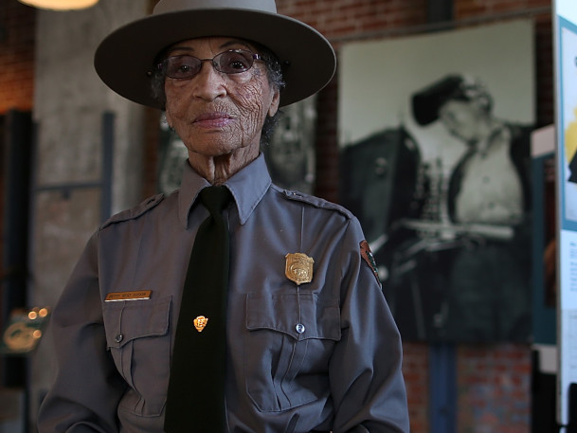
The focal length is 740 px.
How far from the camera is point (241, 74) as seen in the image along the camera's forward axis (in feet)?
4.53

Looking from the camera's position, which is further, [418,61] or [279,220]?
[418,61]

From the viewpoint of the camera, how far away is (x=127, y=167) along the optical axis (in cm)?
598

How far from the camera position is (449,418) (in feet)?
15.2

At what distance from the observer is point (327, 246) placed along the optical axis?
1.33m

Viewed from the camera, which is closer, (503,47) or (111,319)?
(111,319)

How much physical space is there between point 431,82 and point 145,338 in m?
3.84

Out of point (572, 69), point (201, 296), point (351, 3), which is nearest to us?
point (201, 296)

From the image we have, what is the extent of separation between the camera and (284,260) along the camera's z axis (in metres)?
1.31

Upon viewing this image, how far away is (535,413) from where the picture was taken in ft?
9.89

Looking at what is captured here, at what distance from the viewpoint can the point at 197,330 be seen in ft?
4.04

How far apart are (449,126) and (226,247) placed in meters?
3.63

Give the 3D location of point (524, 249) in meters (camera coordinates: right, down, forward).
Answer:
(1.43, 0.20, 4.42)

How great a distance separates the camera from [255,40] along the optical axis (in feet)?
4.62

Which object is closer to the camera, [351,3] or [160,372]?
[160,372]

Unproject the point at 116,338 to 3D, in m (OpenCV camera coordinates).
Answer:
(-0.31, 0.22, 1.31)

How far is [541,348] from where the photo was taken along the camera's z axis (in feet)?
9.99

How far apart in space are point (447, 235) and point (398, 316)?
60 cm

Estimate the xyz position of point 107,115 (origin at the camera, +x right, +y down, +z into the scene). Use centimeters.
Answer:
(-143, -79, 600)

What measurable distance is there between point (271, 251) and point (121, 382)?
372 millimetres

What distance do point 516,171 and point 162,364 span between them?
3639 millimetres

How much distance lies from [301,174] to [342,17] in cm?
117

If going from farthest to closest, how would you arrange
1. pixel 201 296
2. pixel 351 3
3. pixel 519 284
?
1. pixel 351 3
2. pixel 519 284
3. pixel 201 296
